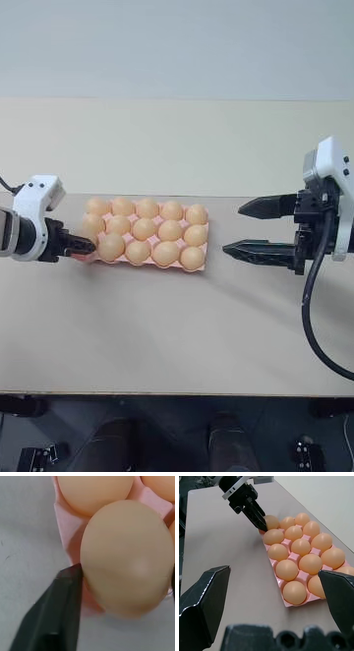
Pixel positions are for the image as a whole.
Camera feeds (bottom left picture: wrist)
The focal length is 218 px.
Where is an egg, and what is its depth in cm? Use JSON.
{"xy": [126, 557], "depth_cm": 8.2}
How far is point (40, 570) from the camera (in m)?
0.131
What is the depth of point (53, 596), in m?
0.072
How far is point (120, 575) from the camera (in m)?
0.084
